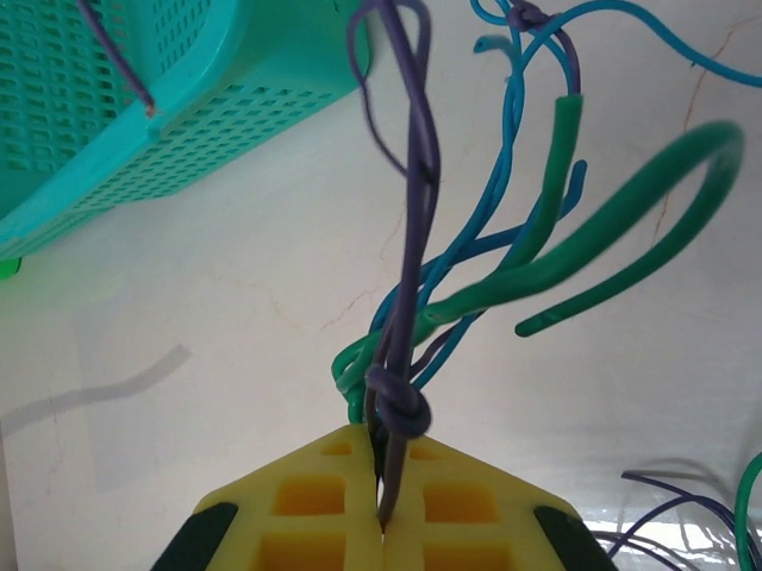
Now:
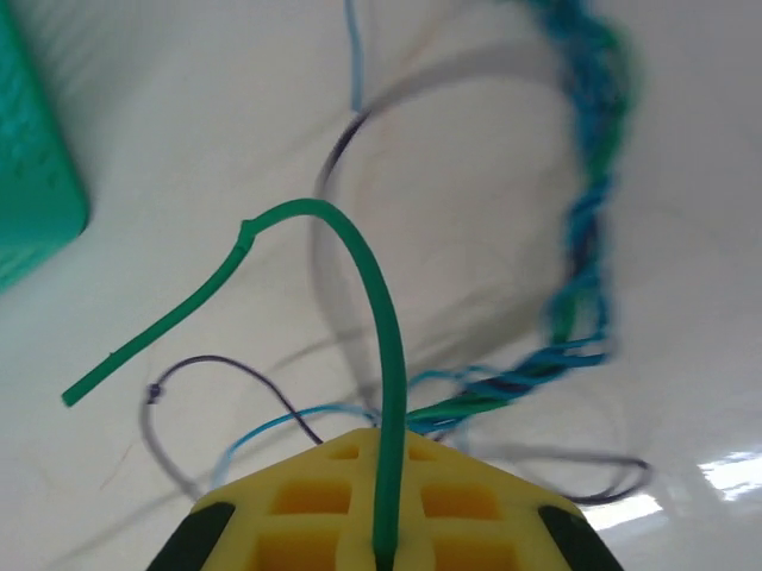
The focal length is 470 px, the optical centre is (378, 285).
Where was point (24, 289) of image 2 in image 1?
[288, 138]
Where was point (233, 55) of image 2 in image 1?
out of view
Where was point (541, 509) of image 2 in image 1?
on the gripper
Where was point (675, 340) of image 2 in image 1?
out of view
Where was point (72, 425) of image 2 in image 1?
[306, 268]
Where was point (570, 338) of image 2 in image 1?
out of view
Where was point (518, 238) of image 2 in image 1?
out of view
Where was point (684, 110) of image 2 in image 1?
out of view
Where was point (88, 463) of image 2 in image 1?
[314, 305]
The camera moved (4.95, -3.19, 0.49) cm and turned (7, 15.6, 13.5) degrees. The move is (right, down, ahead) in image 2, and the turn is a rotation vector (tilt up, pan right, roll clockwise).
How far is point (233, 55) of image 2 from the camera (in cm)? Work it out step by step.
Same point in image 1: out of view, so can't triangulate
Depth ≈ 18.7 cm
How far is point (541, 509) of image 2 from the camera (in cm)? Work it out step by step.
Same point in image 1: it moves with the camera, so can't triangulate
Depth ≈ 6.2 cm
